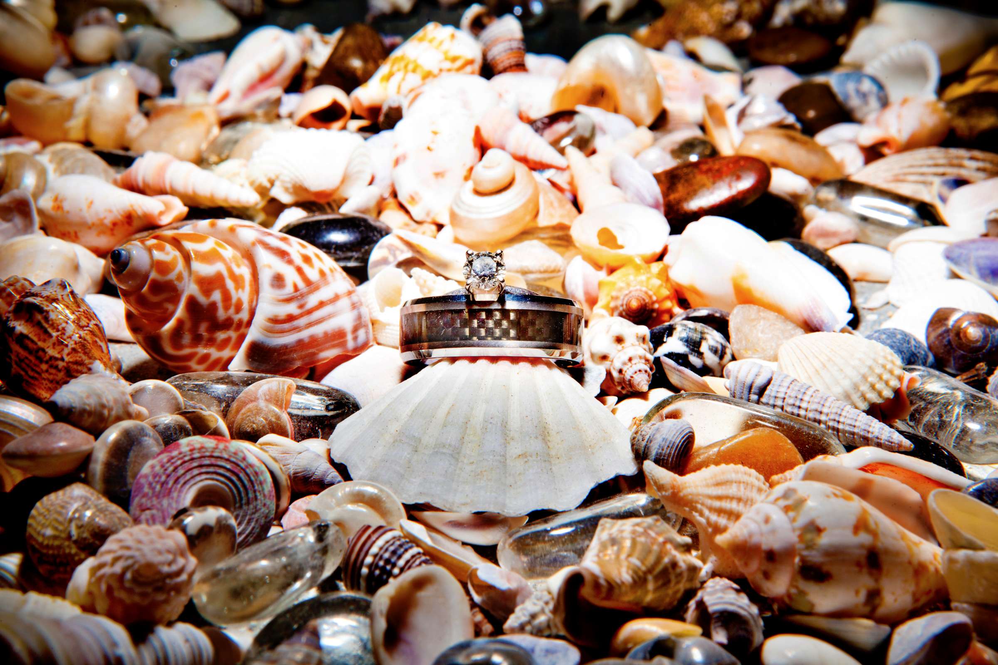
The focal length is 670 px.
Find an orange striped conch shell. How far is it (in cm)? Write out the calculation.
Pixel: (238, 299)
Edge pixels: (112, 277), (369, 321)
Size in pixels = √((369 − 112)² + (321 − 277)²) = 261 px
True size ≈ 3.6 cm
Distance from the camera = focal length × true size ÷ size in pixels = 670 × 3.6 ÷ 261 = 9.2 cm
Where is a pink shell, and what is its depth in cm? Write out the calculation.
Pixel: (210, 471)
Edge pixels: (136, 478), (273, 493)
Size in pixels = √((273 − 136)² + (493 − 478)²) = 138 px
True size ≈ 1.4 cm
Distance from the camera = focal length × true size ÷ size in pixels = 670 × 1.4 ÷ 138 = 6.8 cm
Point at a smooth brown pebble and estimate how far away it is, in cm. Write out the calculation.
Pixel: (749, 453)
Edge pixels: (687, 458), (799, 451)
Size in pixels = √((799 − 687)² + (458 − 451)²) = 112 px
True size ≈ 1.3 cm
Distance from the camera = focal length × true size ÷ size in pixels = 670 × 1.3 ÷ 112 = 7.8 cm
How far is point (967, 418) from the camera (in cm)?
8.8
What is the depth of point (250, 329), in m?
0.093
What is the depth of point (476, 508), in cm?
7.3
